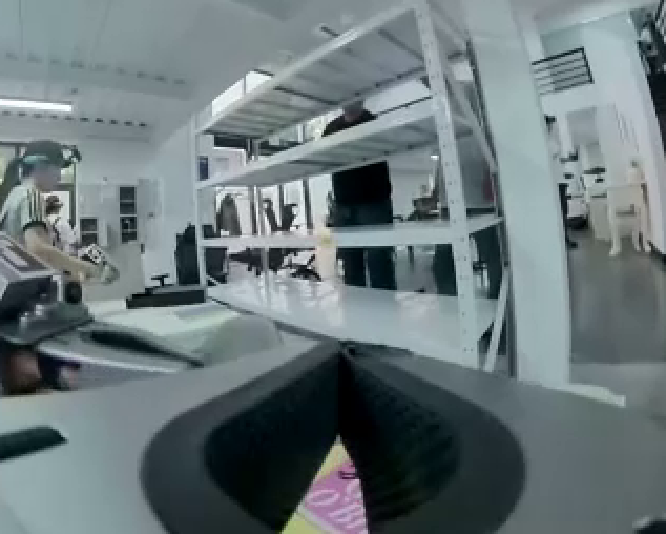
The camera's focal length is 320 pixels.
Q1. Please identify which of the spot at (x=156, y=91) and the spot at (x=171, y=34) is nearest the camera. Tell me briefly.
A1. Should be the spot at (x=171, y=34).

Q2. Can you see whether the spot at (x=622, y=230) or the spot at (x=76, y=53) is farther from the camera? Answer in a sentence.
A2. That would be the spot at (x=622, y=230).

Q3. What is the depth value of the spot at (x=450, y=358)? No need to be exact. Answer in a sentence.
A3. It's 1.1 m away.

Q4. How far does the spot at (x=171, y=34) sit from the spot at (x=82, y=232)? No need to be exact. Answer in a sentence.
A4. It comes to 3.3 m.

Q5. how far apart the spot at (x=450, y=358) and the spot at (x=622, y=230)
No need to be exact. Tell me briefly.
A5. roughly 3.3 m

Q6. What's the 3D distance the spot at (x=76, y=53) to the spot at (x=156, y=91)? No need to be exact. Tell me briefly.
A6. Just about 1.1 m.

Q7. I wonder if the spot at (x=82, y=232) is further away from the camera than the spot at (x=543, y=198). Return a boolean.
A7. true

